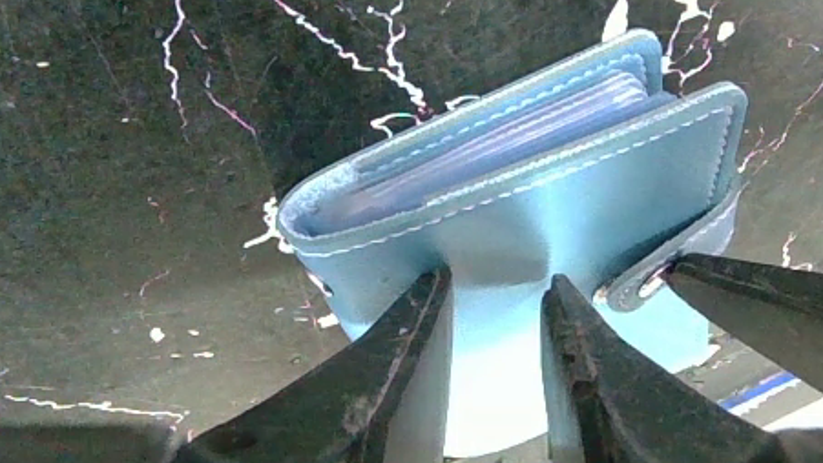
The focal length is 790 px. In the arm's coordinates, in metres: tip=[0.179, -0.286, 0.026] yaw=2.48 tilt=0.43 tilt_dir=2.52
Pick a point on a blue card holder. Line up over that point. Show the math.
Blue card holder: pixel (566, 177)
Spot straight below the gripper: (489, 274)
Offset right in the picture ≈ 0.012 m
Offset up in the picture ≈ 0.026 m
Picture right, in the arm's axes = (cos(yaw), sin(yaw)) = (cos(2.48), sin(2.48)) = (-0.789, 0.614)
Picture up, in the arm's axes = (-sin(yaw), cos(yaw)) = (-0.614, -0.789)
Move = offset right * picture right + offset up * picture up = 0.012 * (-0.789, 0.614) + 0.026 * (-0.614, -0.789) = (-0.025, -0.013) m
New position = tip + move = (0.179, -0.286) + (-0.025, -0.013) = (0.154, -0.299) m
Distance to move = sqrt((-0.025)^2 + (-0.013)^2) = 0.028 m
Already lined up (within 0.02 m)? 0.028 >= 0.02, so no
